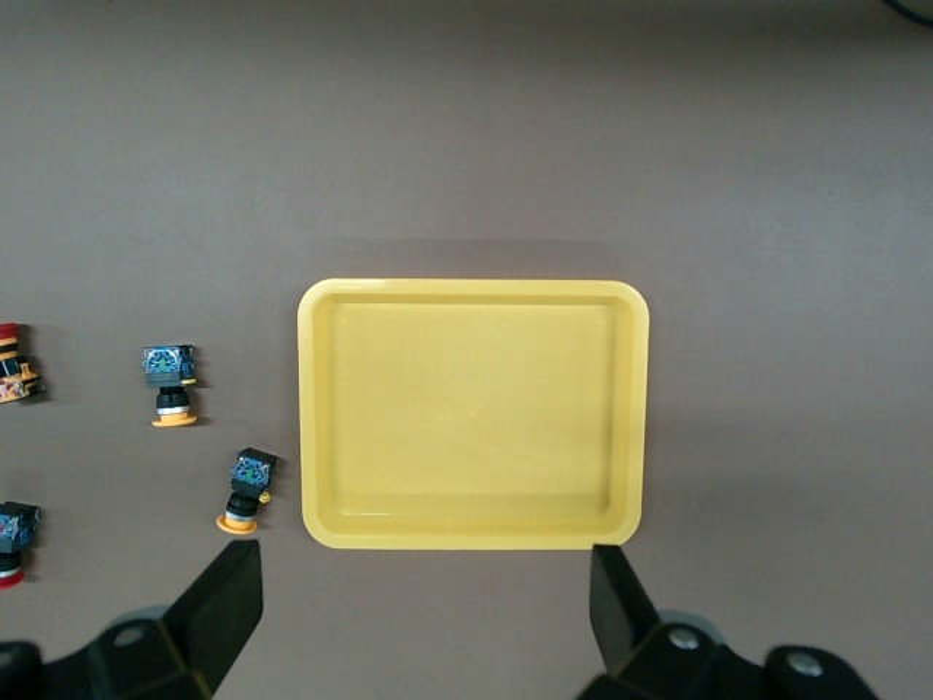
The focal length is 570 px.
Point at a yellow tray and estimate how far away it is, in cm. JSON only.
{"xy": [474, 289], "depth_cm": 53.8}
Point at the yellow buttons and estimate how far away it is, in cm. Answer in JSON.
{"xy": [169, 385], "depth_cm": 53.9}
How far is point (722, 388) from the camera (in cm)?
57.1
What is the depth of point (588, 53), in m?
0.54
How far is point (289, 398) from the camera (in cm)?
57.0
